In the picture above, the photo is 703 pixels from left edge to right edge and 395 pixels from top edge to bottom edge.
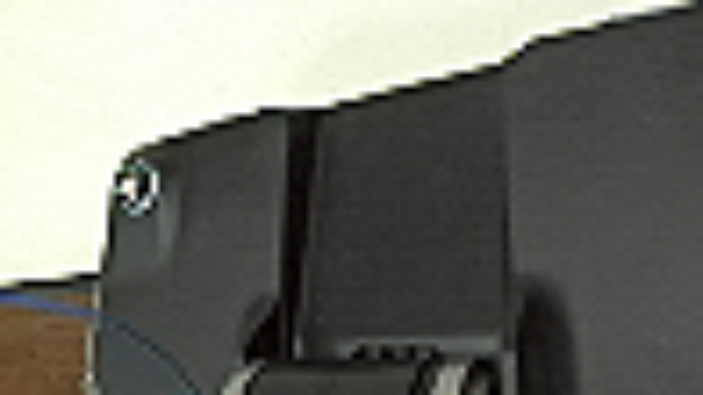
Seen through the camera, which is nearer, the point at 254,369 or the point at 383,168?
the point at 254,369

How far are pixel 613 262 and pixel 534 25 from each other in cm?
43.8

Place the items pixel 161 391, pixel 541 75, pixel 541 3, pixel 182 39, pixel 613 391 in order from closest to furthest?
1. pixel 613 391
2. pixel 541 75
3. pixel 161 391
4. pixel 541 3
5. pixel 182 39

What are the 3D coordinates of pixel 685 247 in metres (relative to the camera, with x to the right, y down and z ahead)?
(0.205, 0.032, 0.413)

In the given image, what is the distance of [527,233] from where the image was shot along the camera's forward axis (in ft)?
1.48

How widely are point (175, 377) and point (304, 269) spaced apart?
0.504ft

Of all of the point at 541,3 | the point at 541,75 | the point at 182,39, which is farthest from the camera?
the point at 182,39

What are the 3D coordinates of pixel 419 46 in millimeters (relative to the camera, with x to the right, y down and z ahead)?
(85, -190, 849)

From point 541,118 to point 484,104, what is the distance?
0.08m

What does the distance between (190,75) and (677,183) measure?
0.76m

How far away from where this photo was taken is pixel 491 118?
53.7 cm

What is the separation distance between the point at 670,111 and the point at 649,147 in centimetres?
2.6

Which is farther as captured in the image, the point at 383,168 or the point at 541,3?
the point at 541,3

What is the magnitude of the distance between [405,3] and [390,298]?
0.48 meters

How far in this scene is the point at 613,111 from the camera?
1.494ft

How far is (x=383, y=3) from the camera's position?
2.902 feet

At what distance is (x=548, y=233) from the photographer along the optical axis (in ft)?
1.46

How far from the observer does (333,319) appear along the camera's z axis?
1.765ft

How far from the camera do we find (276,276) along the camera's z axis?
0.54 m

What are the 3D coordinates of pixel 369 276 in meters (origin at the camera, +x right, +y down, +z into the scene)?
(0.014, 0.066, 0.538)

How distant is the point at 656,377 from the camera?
39.5 cm

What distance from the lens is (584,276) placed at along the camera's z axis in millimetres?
428

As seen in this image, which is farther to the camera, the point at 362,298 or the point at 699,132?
the point at 362,298
